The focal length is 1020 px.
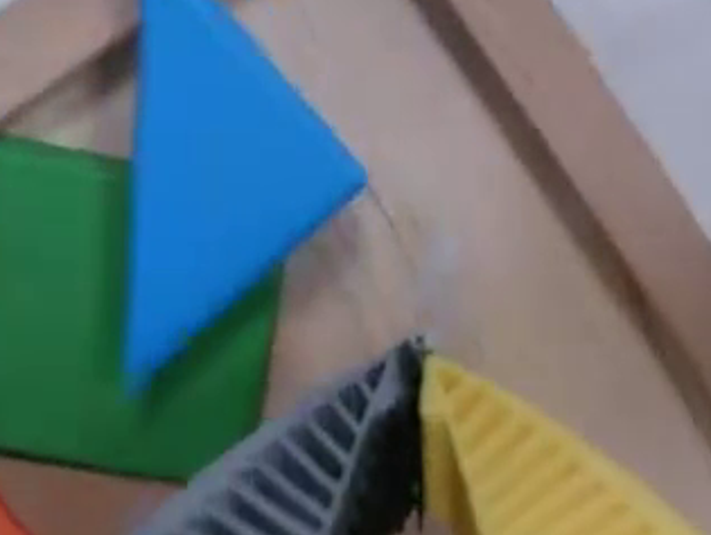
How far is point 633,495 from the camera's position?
0.328ft

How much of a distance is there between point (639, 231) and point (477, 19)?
32 millimetres

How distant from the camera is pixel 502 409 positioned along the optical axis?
0.377 ft

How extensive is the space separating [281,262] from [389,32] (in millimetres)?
31

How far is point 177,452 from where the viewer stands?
12.8 cm

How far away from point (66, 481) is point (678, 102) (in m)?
0.088

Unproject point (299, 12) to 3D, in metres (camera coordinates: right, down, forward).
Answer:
(-0.007, -0.031, 0.124)

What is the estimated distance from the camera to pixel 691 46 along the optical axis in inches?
4.75

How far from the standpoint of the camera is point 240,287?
119mm

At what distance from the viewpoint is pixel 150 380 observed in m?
0.127

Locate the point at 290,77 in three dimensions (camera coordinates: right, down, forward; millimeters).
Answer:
(-8, -23, 125)

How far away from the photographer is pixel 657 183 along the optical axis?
0.394 feet

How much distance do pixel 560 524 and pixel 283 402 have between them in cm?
4.5

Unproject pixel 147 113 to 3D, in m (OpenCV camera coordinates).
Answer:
(-0.023, -0.017, 0.115)

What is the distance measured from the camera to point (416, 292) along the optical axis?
0.419 feet

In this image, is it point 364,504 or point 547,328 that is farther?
point 547,328

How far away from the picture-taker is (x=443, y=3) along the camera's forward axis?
0.394 feet

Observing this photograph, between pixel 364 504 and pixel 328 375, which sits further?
pixel 328 375

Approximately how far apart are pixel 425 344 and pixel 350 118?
3.0 centimetres

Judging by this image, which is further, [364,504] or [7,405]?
[7,405]
